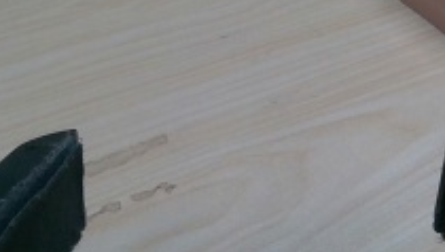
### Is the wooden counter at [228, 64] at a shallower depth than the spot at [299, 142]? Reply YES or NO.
NO.

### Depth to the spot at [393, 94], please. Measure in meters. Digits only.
0.225

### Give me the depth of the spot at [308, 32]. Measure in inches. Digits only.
10.2

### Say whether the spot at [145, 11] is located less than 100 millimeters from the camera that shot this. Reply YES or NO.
NO.

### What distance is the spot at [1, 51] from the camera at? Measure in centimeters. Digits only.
25.7

